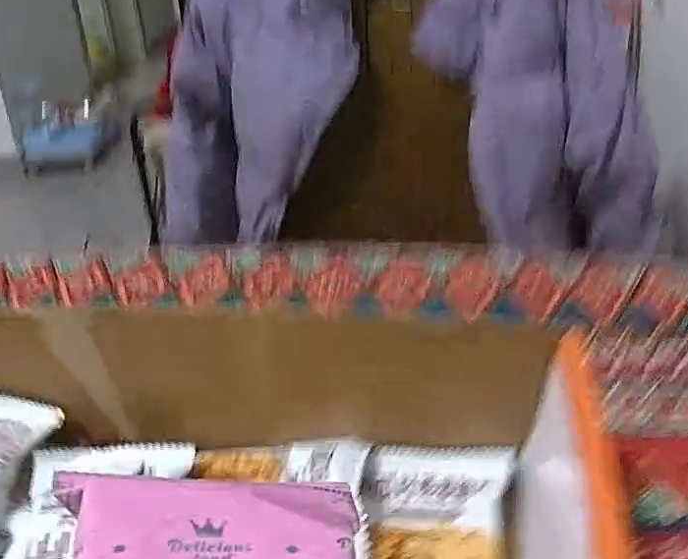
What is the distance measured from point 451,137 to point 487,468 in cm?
74.7

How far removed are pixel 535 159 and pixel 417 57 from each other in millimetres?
196

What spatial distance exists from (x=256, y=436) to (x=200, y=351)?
40mm

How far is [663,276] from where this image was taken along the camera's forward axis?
15.48 inches

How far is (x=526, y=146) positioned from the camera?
887 mm

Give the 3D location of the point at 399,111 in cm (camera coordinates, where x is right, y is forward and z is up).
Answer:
(7.8, 95.9, 22.4)

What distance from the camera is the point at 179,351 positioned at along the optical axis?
25.8cm

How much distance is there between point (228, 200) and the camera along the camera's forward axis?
1148 millimetres

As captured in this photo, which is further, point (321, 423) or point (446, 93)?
point (446, 93)

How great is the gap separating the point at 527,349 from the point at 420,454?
58 mm

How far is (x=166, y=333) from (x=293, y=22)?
2.432ft

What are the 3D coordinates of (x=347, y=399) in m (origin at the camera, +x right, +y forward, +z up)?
(0.001, 0.258, -0.042)

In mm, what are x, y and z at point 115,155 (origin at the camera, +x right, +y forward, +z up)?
(-837, 2636, 483)

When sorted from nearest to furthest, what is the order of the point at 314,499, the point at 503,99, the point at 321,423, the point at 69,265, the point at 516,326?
the point at 314,499, the point at 516,326, the point at 321,423, the point at 69,265, the point at 503,99

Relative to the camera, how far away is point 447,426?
257 mm

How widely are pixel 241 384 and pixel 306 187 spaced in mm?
797

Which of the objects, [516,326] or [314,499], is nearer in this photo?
[314,499]

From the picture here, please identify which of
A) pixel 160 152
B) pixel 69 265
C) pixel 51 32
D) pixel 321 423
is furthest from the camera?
pixel 51 32

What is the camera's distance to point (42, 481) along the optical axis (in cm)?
24.9

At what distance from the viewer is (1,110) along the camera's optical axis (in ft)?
8.103

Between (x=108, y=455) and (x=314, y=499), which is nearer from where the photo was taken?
(x=314, y=499)

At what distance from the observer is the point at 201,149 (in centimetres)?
110.8

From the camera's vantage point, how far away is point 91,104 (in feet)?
9.077
